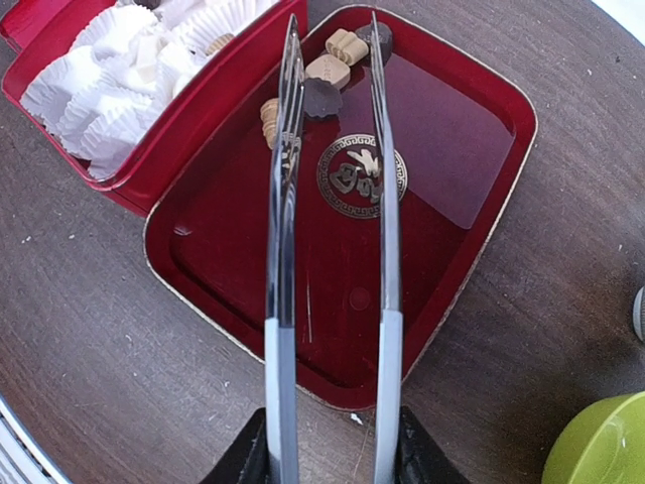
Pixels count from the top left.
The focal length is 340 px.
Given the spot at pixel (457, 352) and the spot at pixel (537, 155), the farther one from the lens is the spot at pixel (537, 155).
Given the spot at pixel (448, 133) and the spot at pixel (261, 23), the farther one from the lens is the spot at pixel (448, 133).
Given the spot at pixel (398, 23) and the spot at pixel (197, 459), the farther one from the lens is the spot at pixel (398, 23).
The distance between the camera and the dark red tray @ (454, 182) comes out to 8.0 inches.
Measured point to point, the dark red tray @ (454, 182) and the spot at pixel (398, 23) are 4.9 inches apart.
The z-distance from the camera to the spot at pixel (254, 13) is 8.6 inches.
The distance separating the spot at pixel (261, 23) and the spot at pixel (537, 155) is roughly 8.1 inches.
